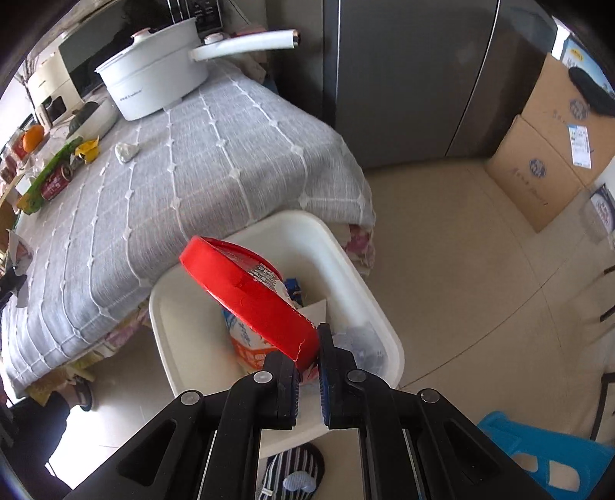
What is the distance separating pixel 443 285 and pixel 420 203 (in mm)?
236

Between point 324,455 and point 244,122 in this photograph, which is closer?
point 244,122

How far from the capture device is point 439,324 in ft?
1.501

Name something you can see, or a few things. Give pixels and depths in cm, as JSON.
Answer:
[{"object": "white bin", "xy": [358, 281], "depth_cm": 22.5}, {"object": "red lid", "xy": [250, 296], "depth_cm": 7.8}]

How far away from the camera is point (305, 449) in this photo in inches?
13.65

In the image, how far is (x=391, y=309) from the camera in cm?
47.6

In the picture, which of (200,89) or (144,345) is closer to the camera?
(200,89)

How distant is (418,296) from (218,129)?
492 millimetres

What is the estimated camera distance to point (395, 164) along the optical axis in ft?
2.092

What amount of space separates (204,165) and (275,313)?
23.2 centimetres

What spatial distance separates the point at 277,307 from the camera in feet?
0.261

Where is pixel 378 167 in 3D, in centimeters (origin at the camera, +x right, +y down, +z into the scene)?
(20.2, -29.9, 63.1)

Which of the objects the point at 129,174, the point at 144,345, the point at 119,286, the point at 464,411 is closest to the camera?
the point at 119,286

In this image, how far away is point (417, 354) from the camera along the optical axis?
1.430ft

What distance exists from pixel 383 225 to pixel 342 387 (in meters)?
0.530

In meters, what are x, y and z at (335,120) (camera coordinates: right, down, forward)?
(0.054, -0.304, 0.414)

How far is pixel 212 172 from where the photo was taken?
227 millimetres

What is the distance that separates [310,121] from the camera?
255 millimetres
